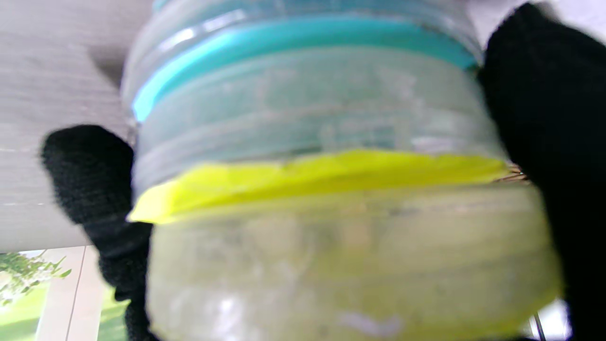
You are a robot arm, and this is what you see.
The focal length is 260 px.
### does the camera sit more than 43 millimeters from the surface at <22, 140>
Yes.

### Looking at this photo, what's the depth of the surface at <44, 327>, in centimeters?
42.5 centimeters.

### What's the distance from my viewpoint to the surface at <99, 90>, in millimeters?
70 millimeters, roughly.

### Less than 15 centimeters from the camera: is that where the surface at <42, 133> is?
Yes.

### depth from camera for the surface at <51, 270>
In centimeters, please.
46.4 centimeters, roughly.

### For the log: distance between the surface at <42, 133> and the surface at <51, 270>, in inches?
About 22.4 inches, straight-line.

